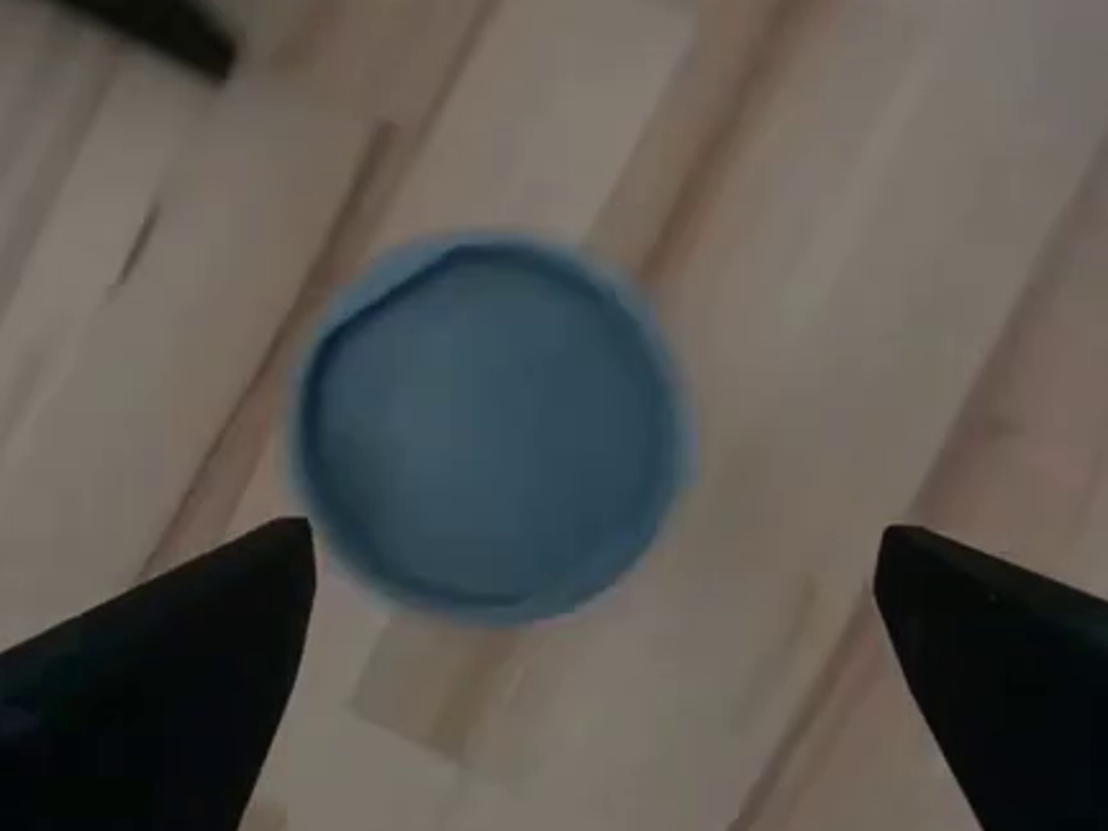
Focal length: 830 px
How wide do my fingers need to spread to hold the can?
About 6.3 cm.
